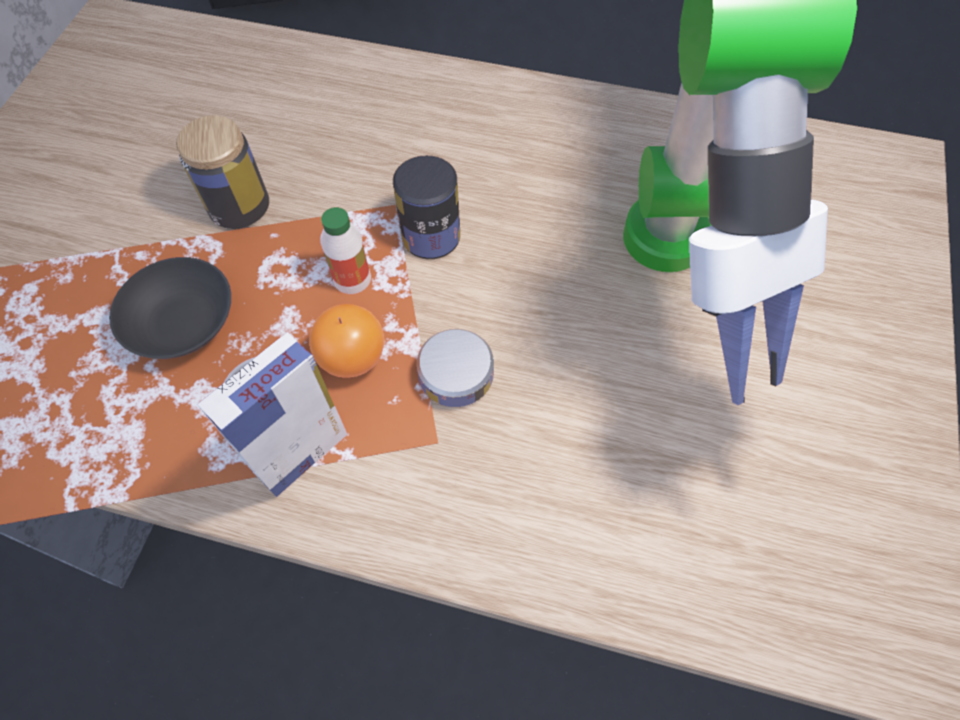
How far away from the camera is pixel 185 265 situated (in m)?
0.866

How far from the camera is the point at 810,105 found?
2.332 metres

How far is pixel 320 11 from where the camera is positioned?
2584 mm

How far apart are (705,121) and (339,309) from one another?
0.419 metres

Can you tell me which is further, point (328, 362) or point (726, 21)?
point (328, 362)

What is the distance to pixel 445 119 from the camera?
40.08 inches

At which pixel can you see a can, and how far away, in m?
(427, 206), 0.811 m

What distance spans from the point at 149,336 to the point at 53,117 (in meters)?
0.426

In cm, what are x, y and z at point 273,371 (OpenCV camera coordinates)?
(-17.8, 1.0, 62.6)

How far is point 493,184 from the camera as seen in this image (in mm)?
960

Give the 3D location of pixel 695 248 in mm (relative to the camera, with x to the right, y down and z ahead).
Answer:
(156, -80, 525)

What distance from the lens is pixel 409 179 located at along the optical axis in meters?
0.821

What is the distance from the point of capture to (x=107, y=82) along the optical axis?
1.062 meters

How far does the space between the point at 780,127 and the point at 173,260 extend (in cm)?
68.0

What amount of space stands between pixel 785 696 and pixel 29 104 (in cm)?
120.9

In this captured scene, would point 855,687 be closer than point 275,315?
Yes

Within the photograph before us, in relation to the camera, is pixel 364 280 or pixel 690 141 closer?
pixel 690 141

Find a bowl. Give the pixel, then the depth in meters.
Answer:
(170,308), 0.866 meters

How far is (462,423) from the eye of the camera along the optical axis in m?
0.796
